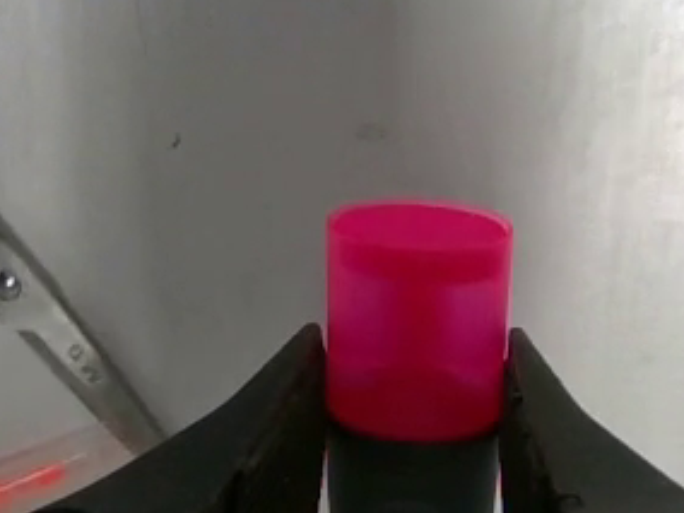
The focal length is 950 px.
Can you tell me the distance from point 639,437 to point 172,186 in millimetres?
118

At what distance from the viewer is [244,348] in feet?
0.716

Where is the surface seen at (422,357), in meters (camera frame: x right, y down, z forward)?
(0.011, 0.014, 0.128)

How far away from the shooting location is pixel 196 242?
21.1 centimetres

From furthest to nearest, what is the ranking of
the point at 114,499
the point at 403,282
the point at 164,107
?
the point at 164,107, the point at 403,282, the point at 114,499

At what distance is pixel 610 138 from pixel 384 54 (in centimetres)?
4.9

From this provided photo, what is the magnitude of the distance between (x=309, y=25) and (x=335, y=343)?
0.081m

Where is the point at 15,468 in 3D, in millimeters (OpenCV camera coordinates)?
(-77, 50, 235)

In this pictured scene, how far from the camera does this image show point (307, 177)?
0.662 feet

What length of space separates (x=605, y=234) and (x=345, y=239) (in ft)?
0.284

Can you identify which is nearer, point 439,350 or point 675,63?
point 439,350

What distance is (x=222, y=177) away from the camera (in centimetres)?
20.5

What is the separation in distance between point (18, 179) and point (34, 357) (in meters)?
0.043

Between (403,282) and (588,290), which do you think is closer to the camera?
(403,282)

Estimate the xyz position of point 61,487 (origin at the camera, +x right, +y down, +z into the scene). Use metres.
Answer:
(-0.066, 0.055, 0.235)

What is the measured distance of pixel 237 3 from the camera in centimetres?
19.2

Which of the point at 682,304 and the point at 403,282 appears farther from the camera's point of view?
the point at 682,304

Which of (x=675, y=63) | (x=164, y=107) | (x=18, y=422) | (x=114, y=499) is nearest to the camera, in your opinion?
(x=114, y=499)

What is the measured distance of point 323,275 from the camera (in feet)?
0.685

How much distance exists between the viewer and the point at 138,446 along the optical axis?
9.09 inches

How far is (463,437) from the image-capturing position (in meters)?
0.134

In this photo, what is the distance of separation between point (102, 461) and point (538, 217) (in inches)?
4.70

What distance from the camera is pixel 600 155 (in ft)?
0.622
